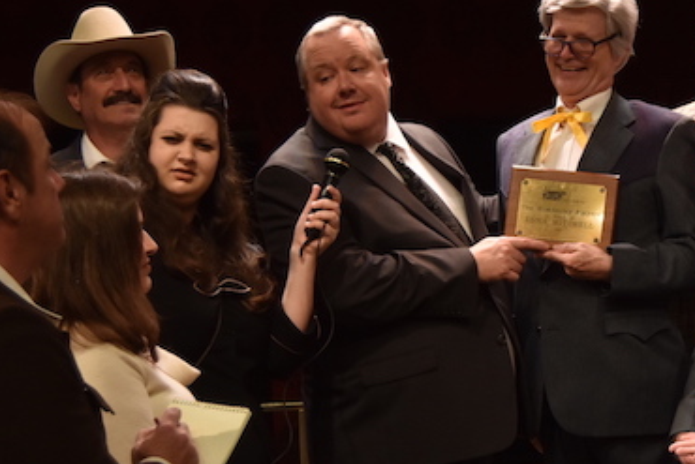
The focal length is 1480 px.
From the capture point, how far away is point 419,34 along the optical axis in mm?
7533

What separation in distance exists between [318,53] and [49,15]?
4.09m

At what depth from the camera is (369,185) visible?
11.1 ft

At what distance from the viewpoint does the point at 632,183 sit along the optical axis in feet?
11.4

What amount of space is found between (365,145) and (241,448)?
0.75m

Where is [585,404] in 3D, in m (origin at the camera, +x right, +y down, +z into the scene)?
(0.54, 0.39, 3.36)

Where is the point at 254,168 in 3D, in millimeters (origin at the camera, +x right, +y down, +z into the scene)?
(-468, -322, 7618)

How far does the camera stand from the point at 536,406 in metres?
3.49

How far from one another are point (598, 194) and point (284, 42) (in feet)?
14.0

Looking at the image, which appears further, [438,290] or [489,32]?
[489,32]

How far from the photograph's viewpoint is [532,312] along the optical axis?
11.6 feet

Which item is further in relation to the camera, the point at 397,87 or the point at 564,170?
the point at 397,87

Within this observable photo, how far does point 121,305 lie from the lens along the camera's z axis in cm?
246

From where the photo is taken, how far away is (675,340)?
3446 mm

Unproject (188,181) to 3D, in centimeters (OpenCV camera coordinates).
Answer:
(-35, -11, 337)

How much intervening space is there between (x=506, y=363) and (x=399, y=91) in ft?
14.1

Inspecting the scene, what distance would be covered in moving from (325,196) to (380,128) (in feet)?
0.99

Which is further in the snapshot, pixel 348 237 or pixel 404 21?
pixel 404 21

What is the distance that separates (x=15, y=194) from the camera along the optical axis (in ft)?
6.76

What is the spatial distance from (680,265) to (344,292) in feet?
2.58

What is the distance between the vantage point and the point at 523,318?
3596 mm
